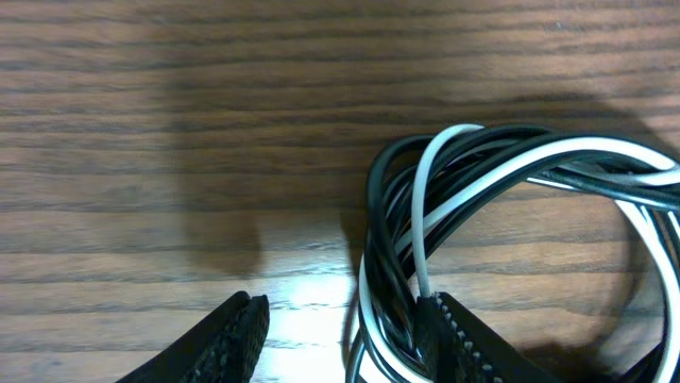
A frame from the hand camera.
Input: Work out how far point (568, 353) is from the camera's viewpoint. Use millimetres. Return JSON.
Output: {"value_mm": 128}
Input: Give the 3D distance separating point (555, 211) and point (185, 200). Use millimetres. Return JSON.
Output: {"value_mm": 119}
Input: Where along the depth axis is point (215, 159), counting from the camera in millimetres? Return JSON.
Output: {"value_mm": 100}
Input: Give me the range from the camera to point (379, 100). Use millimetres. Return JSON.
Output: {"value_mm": 102}
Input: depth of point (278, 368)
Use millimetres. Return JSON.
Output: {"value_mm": 117}
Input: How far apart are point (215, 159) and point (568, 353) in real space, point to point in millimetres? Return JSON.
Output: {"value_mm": 144}
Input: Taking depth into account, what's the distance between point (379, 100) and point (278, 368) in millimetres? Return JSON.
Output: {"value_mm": 94}
